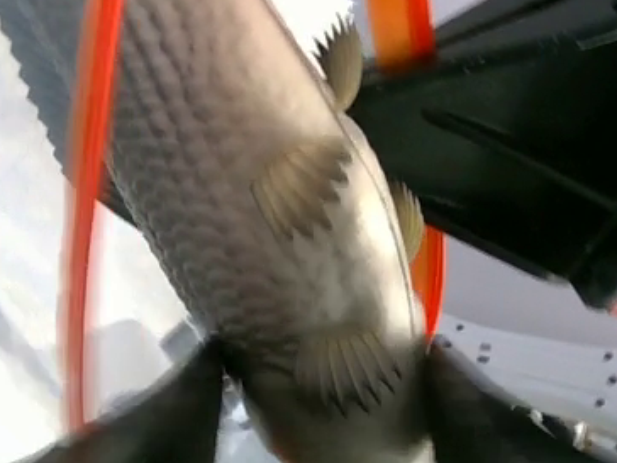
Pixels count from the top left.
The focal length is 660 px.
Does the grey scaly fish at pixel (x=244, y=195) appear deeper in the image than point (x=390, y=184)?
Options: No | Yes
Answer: No
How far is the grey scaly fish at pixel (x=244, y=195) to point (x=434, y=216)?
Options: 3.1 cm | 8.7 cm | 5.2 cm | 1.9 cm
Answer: 5.2 cm
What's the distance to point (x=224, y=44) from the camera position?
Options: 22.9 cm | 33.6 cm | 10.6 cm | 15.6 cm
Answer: 10.6 cm
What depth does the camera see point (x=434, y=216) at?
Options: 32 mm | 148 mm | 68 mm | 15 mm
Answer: 148 mm
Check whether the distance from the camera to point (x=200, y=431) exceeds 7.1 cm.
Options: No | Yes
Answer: Yes
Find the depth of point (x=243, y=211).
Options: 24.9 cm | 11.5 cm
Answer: 11.5 cm
